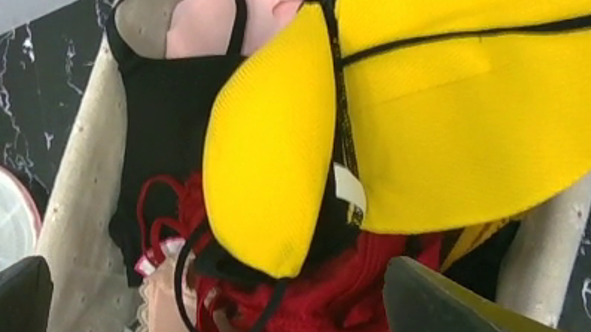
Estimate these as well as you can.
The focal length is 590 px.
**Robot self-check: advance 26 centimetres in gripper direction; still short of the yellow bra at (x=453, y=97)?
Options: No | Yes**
No

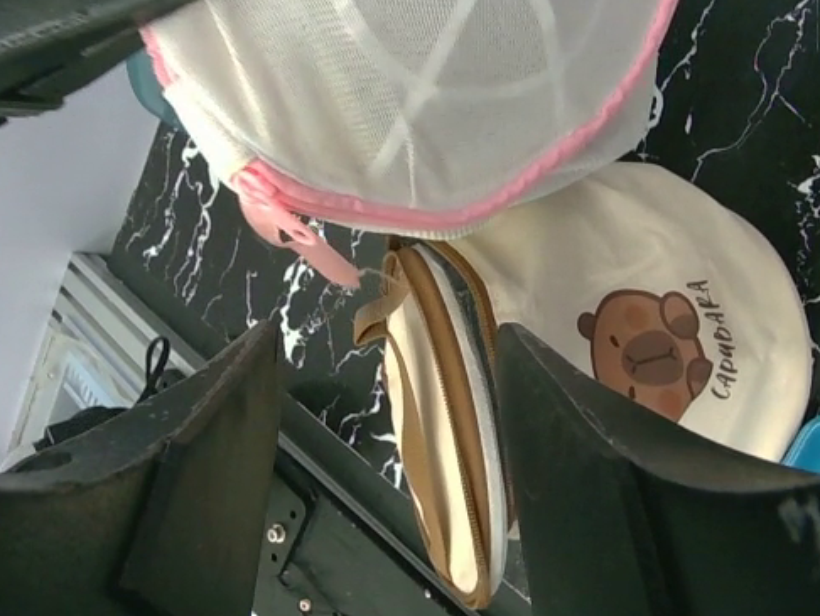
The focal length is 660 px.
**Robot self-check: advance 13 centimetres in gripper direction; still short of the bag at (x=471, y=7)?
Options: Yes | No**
No

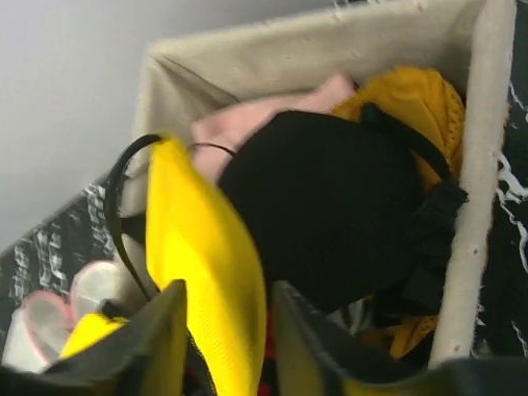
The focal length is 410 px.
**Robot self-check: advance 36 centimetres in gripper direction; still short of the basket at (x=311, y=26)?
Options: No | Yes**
No

